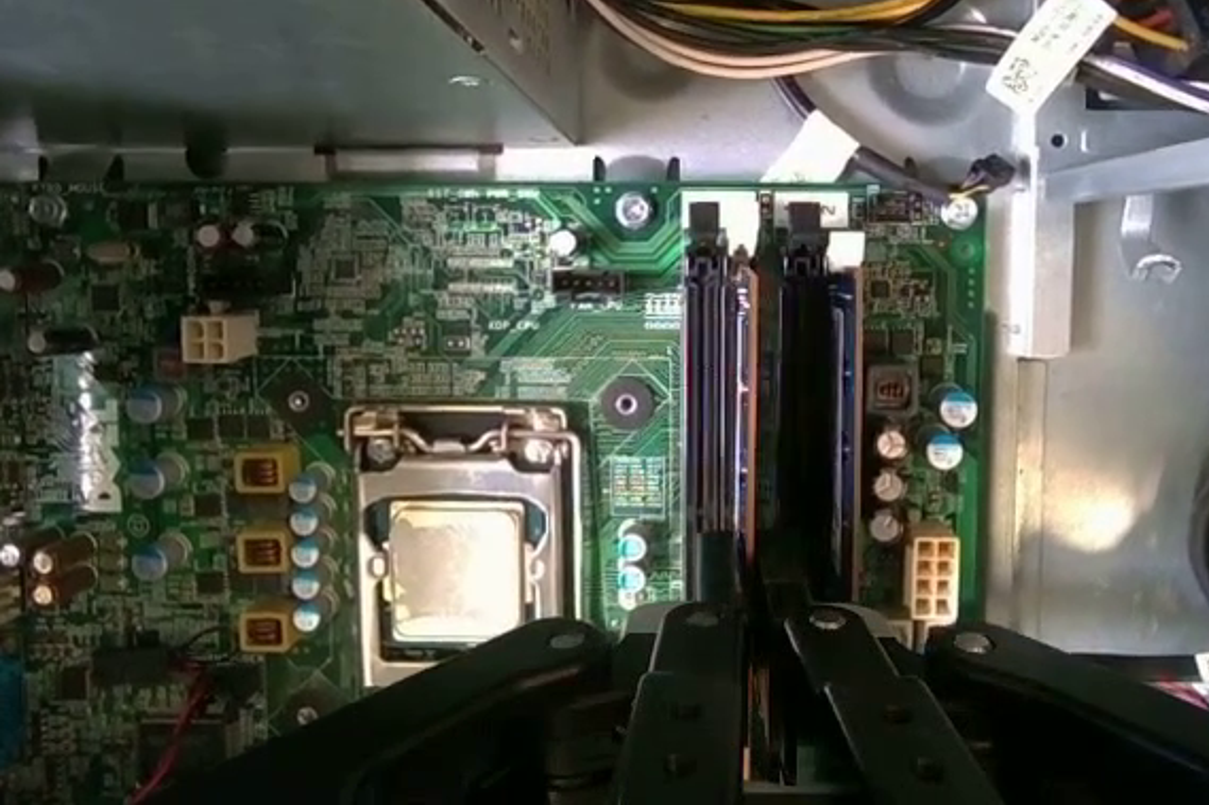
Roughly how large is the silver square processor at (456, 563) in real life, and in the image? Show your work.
Actual size ≈ 3.3 cm
Endpoints: (456, 502), (456, 642)
Apparent size = 642 - 502 = 140 px
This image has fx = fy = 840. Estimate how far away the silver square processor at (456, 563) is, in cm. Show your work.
Depth = focal length · actual size / apparent size = 840 · 3.3 / 140 = 19.8 cm
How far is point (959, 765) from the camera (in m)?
0.076
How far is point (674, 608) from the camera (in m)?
0.120
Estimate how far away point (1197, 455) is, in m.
0.207
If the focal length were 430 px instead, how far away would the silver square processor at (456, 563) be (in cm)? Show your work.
Depth = focal length · actual size / apparent size = 430 · 3.3 / 140 = 10.1 cm
